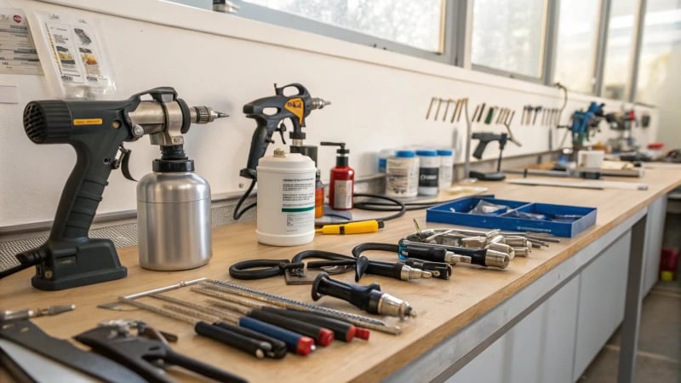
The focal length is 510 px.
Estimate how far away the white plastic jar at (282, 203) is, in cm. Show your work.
Opposite edges: (280, 148), (279, 246)
Real span parallel to the image plane ≈ 17.7 cm
Span in the image = sqrt((280 - 279)^2 + (246 - 148)^2) = 98 px
Depth = focal length * real span / span in the image = 510 * 17.7 / 98 = 92.1 cm
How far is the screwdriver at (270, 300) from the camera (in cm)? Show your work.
Opposite edges: (203, 284), (369, 339)
Real span parallel to the image plane ≈ 18.3 cm
Span in the image = sqrt((369 - 203)^2 + (339 - 284)^2) = 175 px
Depth = focal length * real span / span in the image = 510 * 18.3 / 175 = 53.3 cm
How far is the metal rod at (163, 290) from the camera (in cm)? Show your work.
Opposite edges: (120, 300), (207, 278)
Real span parallel to the image plane ≈ 11.9 cm
Span in the image = sqrt((207 - 120)^2 + (300 - 278)^2) = 90 px
Depth = focal length * real span / span in the image = 510 * 11.9 / 90 = 67.4 cm
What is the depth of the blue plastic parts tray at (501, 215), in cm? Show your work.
Opposite edges: (431, 207), (593, 225)
Real span parallel to the image plane ≈ 36.5 cm
Span in the image = sqrt((593 - 431)^2 + (225 - 207)^2) = 163 px
Depth = focal length * real span / span in the image = 510 * 36.5 / 163 = 114.2 cm
